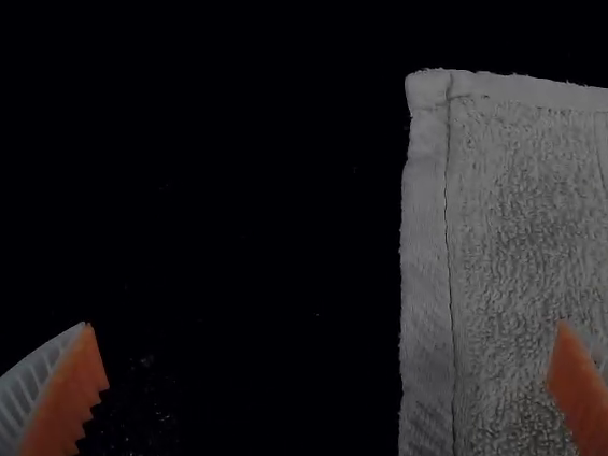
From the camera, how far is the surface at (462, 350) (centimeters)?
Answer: I'd say 13.8 cm.
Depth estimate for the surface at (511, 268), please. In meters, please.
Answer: 0.144 m or so.
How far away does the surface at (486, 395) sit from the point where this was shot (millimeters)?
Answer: About 134 mm.
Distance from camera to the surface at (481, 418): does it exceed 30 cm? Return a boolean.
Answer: false
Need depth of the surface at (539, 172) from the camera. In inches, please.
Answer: I'd estimate 6.0 in.
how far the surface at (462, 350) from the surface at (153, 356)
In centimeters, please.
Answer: It's about 7.9 cm.
